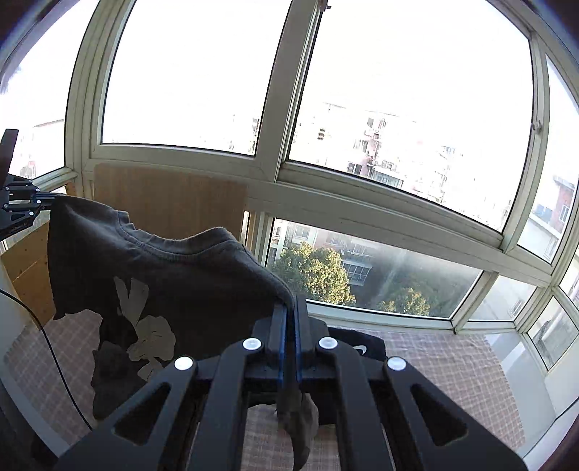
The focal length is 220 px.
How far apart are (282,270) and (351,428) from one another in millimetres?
670

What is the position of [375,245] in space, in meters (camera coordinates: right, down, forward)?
(0.258, 0.010, 0.642)

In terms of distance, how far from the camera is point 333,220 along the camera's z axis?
21.93 inches

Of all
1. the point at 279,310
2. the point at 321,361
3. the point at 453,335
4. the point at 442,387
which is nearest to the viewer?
the point at 321,361

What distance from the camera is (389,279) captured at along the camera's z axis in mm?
694

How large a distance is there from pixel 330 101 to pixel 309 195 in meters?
0.250

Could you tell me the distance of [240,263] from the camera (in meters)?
0.122

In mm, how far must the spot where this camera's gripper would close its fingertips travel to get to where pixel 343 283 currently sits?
618

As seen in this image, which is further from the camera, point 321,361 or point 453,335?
point 453,335

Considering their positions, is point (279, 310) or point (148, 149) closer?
point (279, 310)

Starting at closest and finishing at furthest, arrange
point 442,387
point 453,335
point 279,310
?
point 279,310
point 442,387
point 453,335

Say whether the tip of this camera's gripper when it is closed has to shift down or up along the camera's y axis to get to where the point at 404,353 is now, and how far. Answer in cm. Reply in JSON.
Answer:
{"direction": "down", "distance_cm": 34.1}

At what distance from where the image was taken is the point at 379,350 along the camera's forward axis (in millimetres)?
489

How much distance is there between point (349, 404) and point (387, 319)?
0.806 metres

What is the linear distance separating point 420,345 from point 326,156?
716 mm

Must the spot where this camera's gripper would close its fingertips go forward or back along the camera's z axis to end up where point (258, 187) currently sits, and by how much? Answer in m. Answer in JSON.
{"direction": "forward", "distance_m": 0.399}

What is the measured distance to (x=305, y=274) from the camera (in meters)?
0.708

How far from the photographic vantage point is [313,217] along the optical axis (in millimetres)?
554

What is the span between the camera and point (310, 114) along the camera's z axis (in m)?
0.490

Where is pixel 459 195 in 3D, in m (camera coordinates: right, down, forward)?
(0.524, -0.144, 0.537)

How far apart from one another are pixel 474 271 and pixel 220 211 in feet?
3.055

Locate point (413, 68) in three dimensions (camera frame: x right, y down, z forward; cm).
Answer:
(33.2, -46.7, 39.5)

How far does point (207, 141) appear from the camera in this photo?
1.710 ft

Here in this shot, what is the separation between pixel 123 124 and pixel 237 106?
41.2 centimetres

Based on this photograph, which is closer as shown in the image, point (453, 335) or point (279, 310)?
point (279, 310)

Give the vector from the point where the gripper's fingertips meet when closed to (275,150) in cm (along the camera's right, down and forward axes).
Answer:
(-3.5, -25.0, 36.3)

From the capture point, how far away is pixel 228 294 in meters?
0.124
